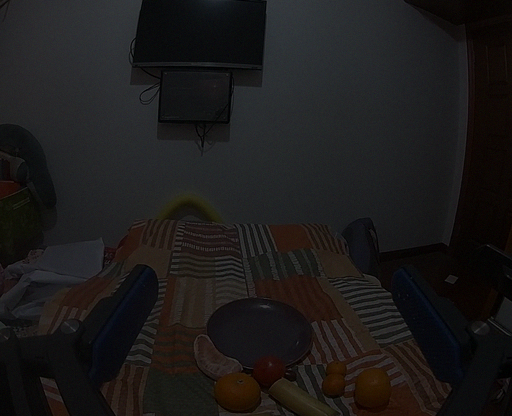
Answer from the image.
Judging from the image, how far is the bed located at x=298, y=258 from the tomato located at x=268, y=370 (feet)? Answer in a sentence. The distance separating the bed located at x=298, y=258 and the tomato located at x=268, y=370 is roughly 1.4 ft.
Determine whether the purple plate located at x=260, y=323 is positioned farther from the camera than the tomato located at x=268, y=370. yes
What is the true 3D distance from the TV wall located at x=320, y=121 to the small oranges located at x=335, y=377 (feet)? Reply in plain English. Straight-line distance, the TV wall located at x=320, y=121 to the small oranges located at x=335, y=377: 5.0 ft.
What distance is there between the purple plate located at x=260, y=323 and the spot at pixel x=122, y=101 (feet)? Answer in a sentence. A straight line from the purple plate located at x=260, y=323 to the spot at pixel x=122, y=101 would be 4.7 ft long.
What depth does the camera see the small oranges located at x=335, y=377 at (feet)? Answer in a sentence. The photo places the small oranges located at x=335, y=377 at a depth of 1.2 ft.
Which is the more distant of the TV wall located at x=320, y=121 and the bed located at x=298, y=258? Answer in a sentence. In terms of distance to the camera, between the TV wall located at x=320, y=121 and the bed located at x=298, y=258 the larger belongs to the TV wall.
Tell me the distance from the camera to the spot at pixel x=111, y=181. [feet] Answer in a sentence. The photo places the spot at pixel x=111, y=181 at a depth of 4.9 ft.
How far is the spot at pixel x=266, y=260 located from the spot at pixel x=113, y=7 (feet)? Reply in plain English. Straight-line distance, the spot at pixel x=266, y=260 to the spot at pixel x=113, y=7: 5.4 ft.
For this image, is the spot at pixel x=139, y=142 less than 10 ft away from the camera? yes
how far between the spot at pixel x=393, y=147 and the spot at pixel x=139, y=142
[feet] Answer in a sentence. The spot at pixel x=139, y=142 lies at a distance from the spot at pixel x=393, y=147 of about 5.4 ft.
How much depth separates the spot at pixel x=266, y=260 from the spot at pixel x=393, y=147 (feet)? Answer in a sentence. Subtracting the depth of the spot at pixel x=266, y=260 from that of the spot at pixel x=393, y=147 gives 3.2 ft.
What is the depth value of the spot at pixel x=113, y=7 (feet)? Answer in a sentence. Judging by eye, the spot at pixel x=113, y=7 is 3.9 ft from the camera.
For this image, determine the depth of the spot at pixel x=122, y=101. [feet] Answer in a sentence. Seen from the camera, the spot at pixel x=122, y=101 lies at a depth of 4.6 ft.
